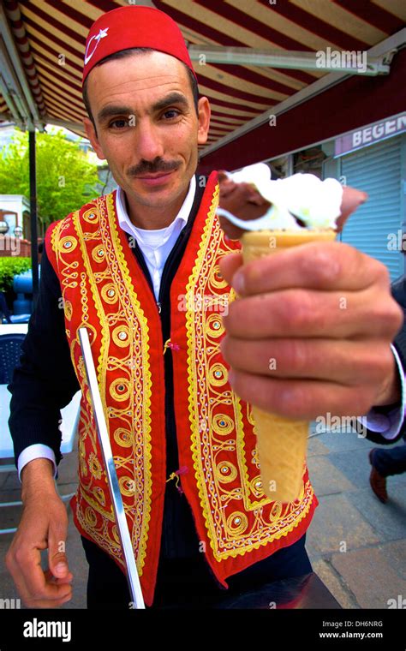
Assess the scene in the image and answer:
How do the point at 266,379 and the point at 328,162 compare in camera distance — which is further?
the point at 328,162

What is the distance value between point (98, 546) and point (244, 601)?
1.75 ft

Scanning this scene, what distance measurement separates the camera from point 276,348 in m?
0.61

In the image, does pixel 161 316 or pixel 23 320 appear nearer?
pixel 161 316

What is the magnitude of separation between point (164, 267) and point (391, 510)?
2872 millimetres

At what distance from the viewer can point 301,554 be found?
55.9 inches

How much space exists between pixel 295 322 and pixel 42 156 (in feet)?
85.9

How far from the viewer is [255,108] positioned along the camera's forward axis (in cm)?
548

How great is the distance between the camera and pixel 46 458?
4.67ft

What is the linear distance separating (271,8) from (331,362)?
384 centimetres

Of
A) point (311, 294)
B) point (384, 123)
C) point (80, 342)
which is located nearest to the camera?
point (311, 294)

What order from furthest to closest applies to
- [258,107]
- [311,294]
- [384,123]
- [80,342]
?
[258,107]
[384,123]
[80,342]
[311,294]

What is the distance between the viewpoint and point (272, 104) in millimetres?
5219

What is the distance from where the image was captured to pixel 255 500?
4.27 feet

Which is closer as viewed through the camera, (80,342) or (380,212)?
(80,342)

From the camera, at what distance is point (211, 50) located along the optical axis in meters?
3.31

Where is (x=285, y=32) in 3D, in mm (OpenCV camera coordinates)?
(716, -2542, 3707)

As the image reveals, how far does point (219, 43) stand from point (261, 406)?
4396 millimetres

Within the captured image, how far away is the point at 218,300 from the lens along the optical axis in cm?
134

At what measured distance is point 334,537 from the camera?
296 cm

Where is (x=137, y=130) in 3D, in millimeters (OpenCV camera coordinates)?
(-201, -598, 1313)

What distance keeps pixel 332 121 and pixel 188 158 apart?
11.4ft

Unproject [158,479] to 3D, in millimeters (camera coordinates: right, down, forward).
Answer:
(-136, 465, 1293)
